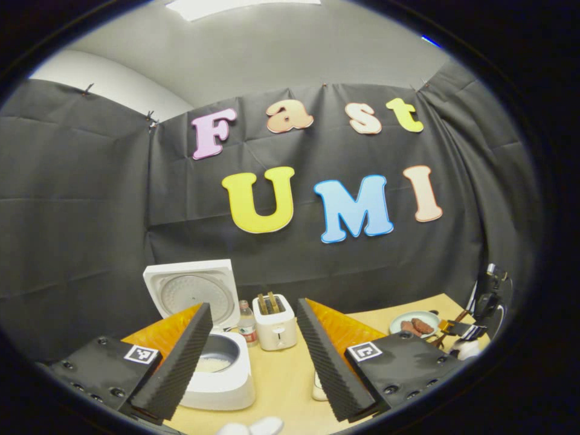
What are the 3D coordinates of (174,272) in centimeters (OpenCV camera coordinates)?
(-29.8, 16.8, 42.4)

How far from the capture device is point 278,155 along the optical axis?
3.137 feet

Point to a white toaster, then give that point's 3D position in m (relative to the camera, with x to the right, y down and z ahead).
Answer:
(276, 326), at (-0.027, 0.412, 0.550)

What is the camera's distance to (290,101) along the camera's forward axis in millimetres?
967

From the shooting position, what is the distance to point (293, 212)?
93.4cm

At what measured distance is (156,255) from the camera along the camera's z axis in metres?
0.95

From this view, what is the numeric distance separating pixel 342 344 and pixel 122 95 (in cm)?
255.9

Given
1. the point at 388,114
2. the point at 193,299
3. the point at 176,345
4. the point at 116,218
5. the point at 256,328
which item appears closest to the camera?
the point at 176,345

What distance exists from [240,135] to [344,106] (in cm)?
64.7

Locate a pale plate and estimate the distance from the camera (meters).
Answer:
(396, 322), 0.557 meters

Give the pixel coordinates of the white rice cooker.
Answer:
[222,386]

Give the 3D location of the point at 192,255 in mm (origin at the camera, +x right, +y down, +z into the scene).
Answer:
(-535, 243, 952)

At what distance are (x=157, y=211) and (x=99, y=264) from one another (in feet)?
1.74

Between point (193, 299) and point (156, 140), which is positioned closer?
point (193, 299)

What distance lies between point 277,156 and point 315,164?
0.20m

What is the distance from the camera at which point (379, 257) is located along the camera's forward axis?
87.8 centimetres

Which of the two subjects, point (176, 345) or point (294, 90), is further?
point (294, 90)

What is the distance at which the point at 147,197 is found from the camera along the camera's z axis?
38.51 inches

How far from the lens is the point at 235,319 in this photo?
509 mm

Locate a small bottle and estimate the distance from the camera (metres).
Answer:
(246, 323), 0.596 metres

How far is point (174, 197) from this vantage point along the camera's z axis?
0.98 meters
